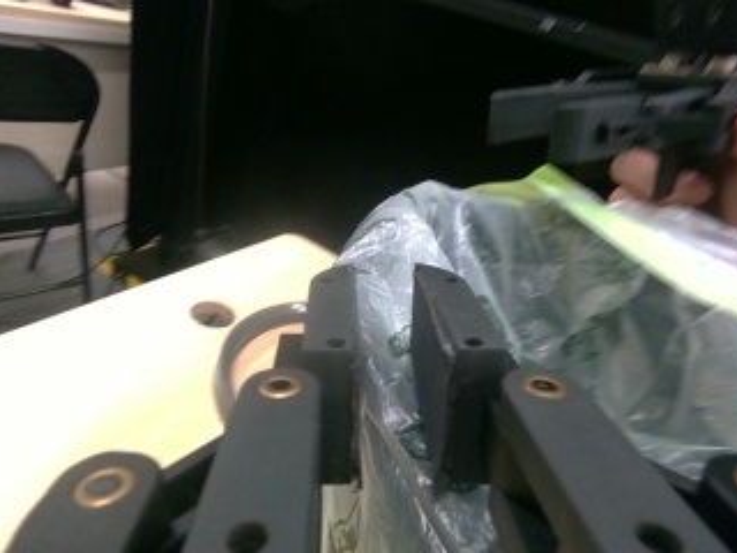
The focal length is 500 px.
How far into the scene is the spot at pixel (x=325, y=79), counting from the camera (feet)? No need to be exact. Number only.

4

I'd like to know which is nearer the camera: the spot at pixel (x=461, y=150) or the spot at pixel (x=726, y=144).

spot at pixel (x=726, y=144)

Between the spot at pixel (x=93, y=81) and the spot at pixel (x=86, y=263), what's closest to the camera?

spot at pixel (x=93, y=81)

